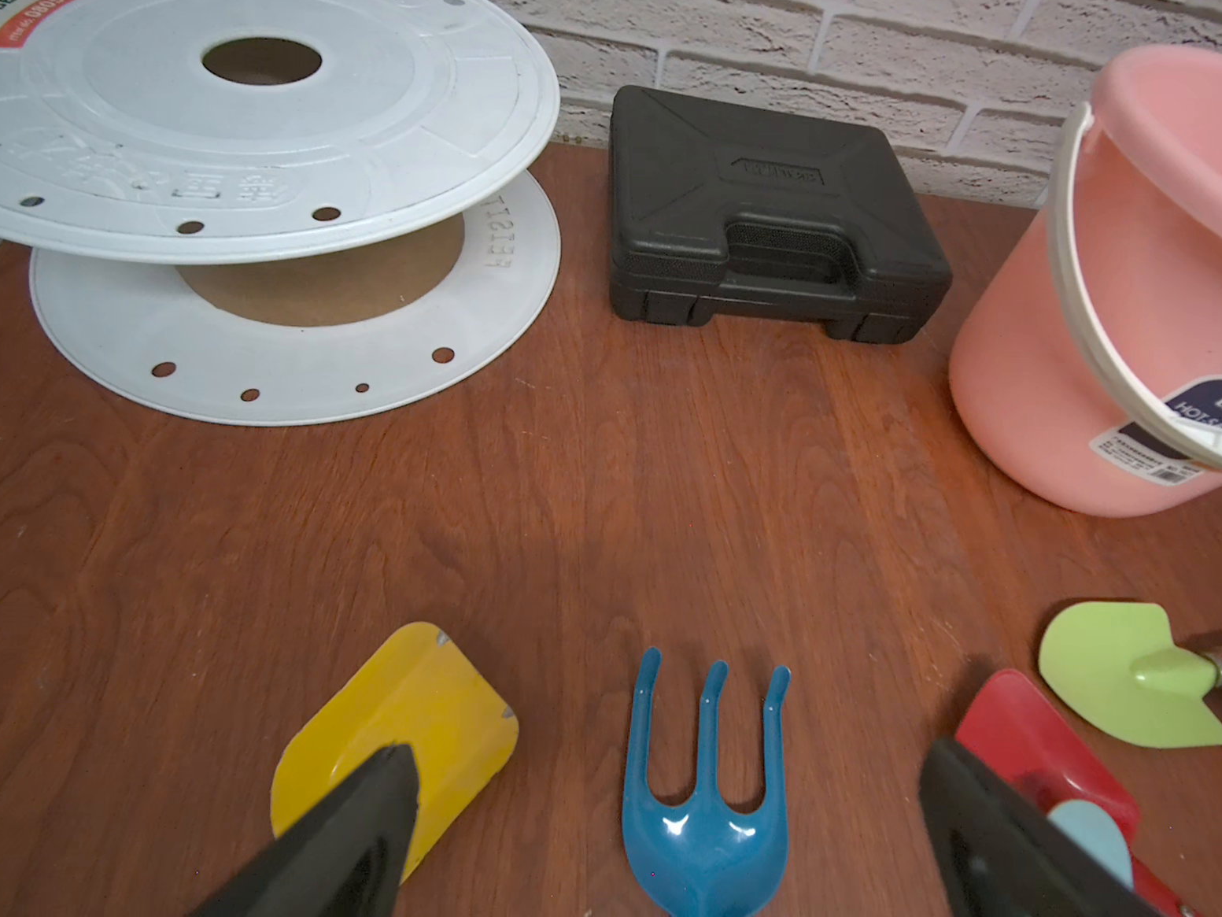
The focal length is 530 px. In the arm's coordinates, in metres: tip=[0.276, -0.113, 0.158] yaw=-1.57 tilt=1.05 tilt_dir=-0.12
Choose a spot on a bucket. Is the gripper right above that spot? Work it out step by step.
Bucket: at (1023, 366)
Where the gripper would land: (601, 793)
Error right in the image ~ 0.222 m
Error up in the image ~ 0.195 m
Image right, in the arm's axes = (cos(yaw), sin(yaw)) = (cos(-1.57), sin(-1.57)) = (0.001, -1.000)
Image up, in the arm's axes = (-sin(yaw), cos(yaw)) = (1.000, 0.001)
Move = error right * image right + error up * image up = 0.222 * (0.001, -1.000) + 0.195 * (1.000, 0.001) = (0.195, -0.222) m
New position = tip + move = (0.276, -0.113) + (0.195, -0.222) = (0.471, -0.335) m
Distance to move = sqrt(0.195**2 + (-0.222)**2) = 0.295 m
Lined up (within 0.02 m)? 0.295 >= 0.02, so no
